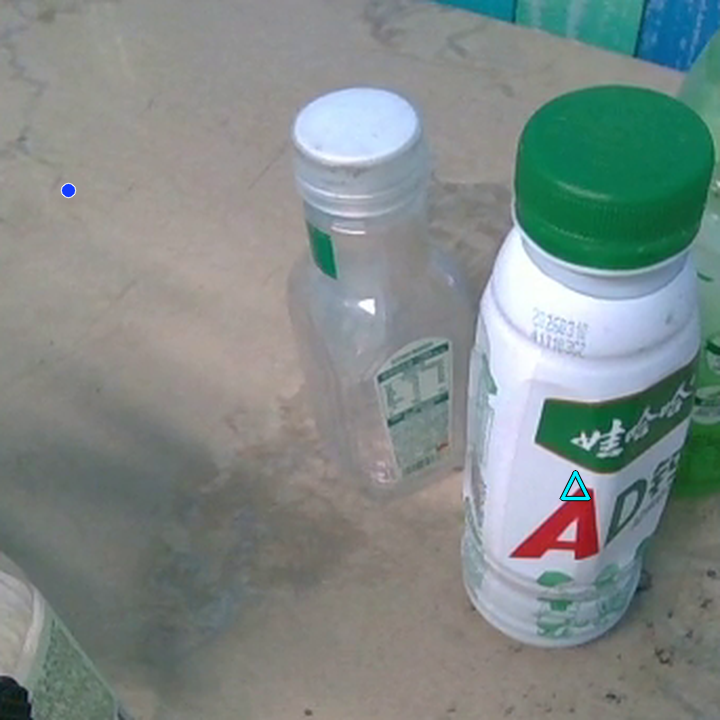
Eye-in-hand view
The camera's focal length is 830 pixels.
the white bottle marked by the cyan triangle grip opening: 2.2in
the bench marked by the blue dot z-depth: 19.3in
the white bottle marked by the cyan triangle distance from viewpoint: 8.6in
